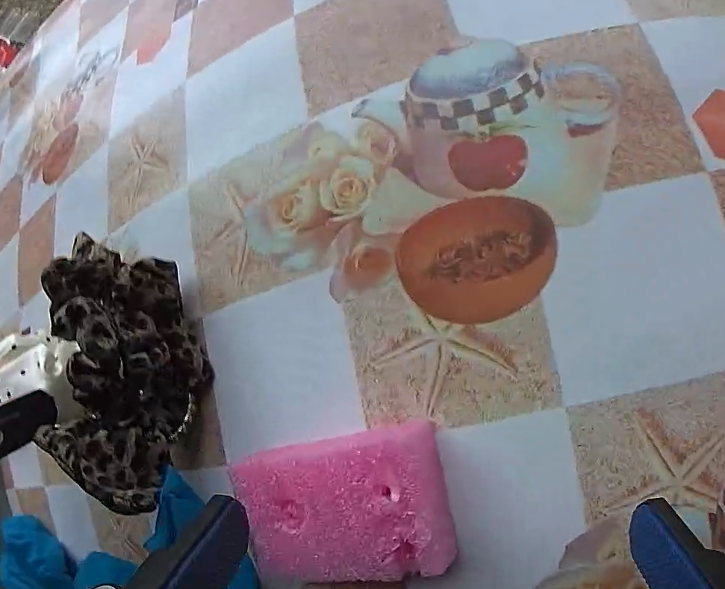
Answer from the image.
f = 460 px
camera range to the spot at pixel column 528, row 45 = 14 centimetres.
camera range to the spot at pixel column 662, row 556 = 7 centimetres.
camera range to the spot at pixel column 603, row 106 = 13 centimetres.
